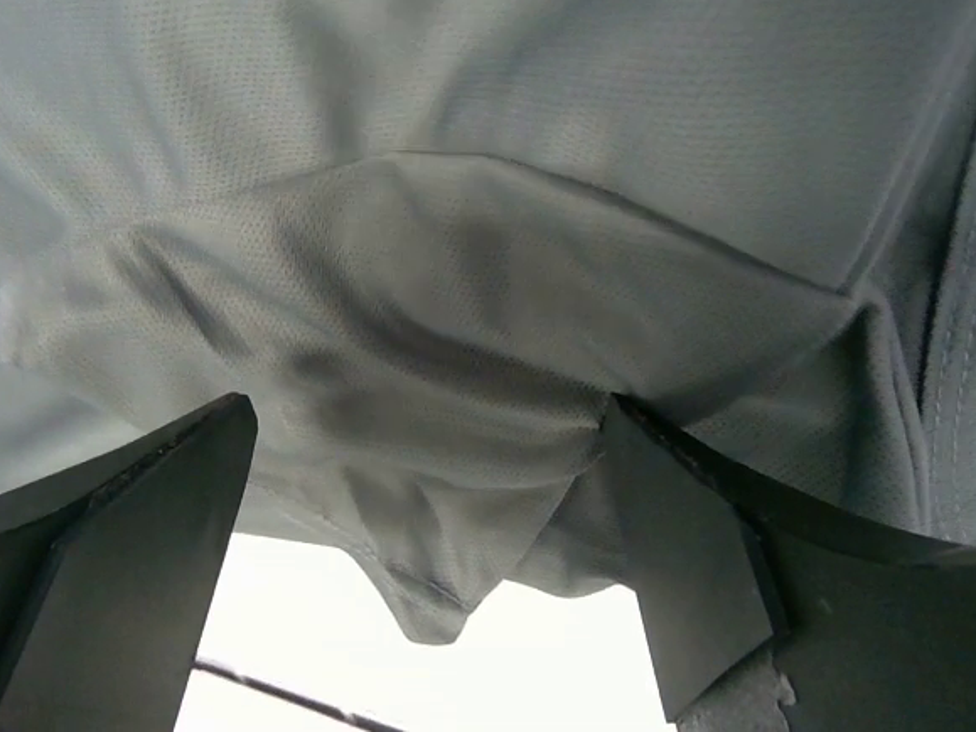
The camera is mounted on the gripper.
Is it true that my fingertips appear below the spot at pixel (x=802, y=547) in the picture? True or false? false
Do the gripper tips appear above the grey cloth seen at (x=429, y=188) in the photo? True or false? false
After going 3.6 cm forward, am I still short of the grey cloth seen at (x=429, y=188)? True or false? false
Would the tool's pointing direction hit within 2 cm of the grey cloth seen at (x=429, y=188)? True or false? false
